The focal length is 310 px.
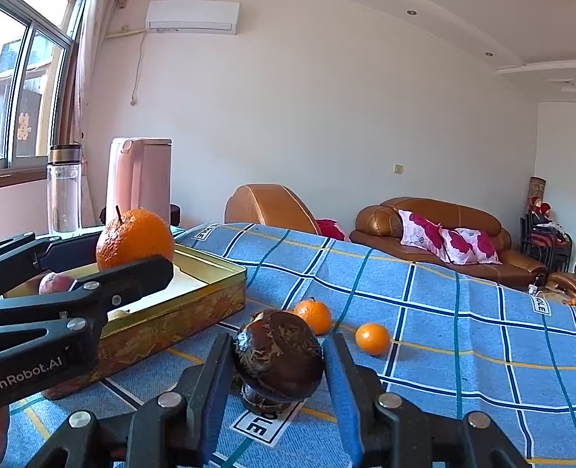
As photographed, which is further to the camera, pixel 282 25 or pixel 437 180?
pixel 437 180

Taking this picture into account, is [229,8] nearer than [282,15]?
Yes

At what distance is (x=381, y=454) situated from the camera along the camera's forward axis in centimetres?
5.9

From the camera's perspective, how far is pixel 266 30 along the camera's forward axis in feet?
7.607

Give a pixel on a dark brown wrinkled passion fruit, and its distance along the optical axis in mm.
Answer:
[279,358], 100 mm

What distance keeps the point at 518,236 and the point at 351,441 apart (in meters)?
4.637

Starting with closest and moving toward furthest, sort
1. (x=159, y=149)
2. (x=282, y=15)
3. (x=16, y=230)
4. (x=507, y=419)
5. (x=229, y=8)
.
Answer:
(x=507, y=419) → (x=159, y=149) → (x=16, y=230) → (x=229, y=8) → (x=282, y=15)

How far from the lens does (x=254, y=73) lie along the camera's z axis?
7.888 ft

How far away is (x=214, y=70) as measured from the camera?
2.321 meters

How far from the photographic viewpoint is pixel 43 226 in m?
1.432

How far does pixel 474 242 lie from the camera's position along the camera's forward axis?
2.523m

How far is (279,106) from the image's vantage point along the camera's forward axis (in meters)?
2.530

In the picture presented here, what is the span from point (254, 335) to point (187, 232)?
565mm

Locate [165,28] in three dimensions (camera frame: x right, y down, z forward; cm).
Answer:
(-102.0, -180.7, 204.3)

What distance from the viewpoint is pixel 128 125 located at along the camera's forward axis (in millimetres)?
2264

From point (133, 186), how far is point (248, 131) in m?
2.219

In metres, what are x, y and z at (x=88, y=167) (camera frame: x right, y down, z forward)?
(-1.725, -0.627, 2.226)

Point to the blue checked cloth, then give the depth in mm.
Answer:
[472,358], 286 mm

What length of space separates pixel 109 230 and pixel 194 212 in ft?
8.341
